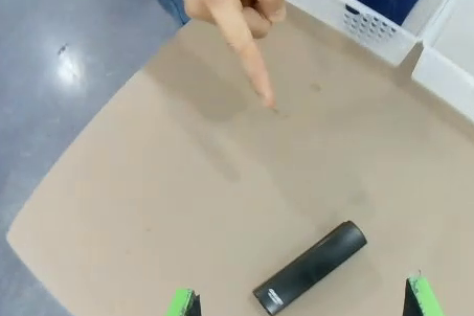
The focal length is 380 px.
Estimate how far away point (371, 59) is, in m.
0.452
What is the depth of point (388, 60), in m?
0.452
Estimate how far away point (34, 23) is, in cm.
147.2
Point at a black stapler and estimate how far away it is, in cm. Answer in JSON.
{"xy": [311, 269], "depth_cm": 33.3}
